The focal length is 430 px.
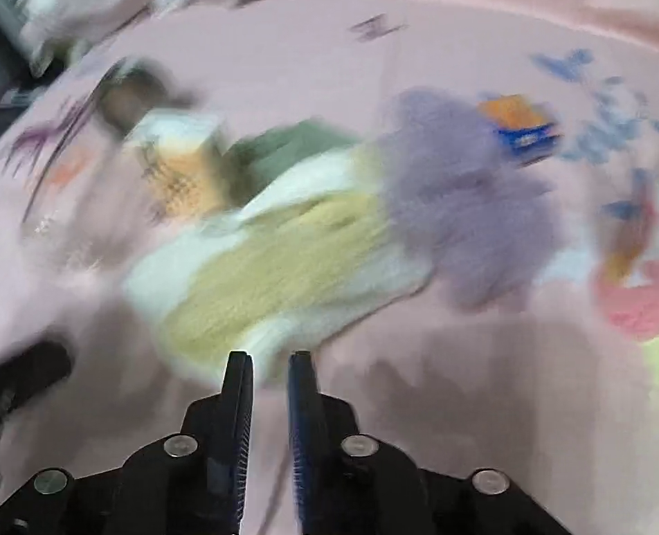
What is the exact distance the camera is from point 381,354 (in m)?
0.213

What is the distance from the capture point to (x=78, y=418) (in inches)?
7.65

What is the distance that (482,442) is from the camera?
18.4 centimetres

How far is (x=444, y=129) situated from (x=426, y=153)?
1.9 centimetres

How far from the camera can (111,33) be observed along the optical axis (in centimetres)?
45.5

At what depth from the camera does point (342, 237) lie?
7.47 inches

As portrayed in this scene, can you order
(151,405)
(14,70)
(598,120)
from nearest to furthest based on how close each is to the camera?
(151,405) → (598,120) → (14,70)

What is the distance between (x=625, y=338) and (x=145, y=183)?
342 mm

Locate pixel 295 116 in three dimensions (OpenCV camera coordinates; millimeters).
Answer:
(-25, -119, 324)

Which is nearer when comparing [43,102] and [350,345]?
[350,345]

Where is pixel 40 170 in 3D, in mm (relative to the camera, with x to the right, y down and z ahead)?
(-254, -86, 310)

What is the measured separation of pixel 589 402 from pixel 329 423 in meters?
0.172

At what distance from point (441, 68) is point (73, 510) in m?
0.403

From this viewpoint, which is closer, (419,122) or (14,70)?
(419,122)

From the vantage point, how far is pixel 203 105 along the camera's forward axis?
342mm

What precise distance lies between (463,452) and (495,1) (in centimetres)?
53.8

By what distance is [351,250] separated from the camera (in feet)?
0.611

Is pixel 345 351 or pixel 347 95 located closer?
pixel 345 351

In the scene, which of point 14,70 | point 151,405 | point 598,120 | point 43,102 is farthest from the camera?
point 14,70

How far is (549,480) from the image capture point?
16.9 cm

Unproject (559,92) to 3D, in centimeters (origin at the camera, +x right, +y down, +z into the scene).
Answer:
(22.1, -15.9, 33.5)

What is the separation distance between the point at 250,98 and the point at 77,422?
28.5 cm

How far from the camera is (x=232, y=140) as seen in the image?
31.2cm
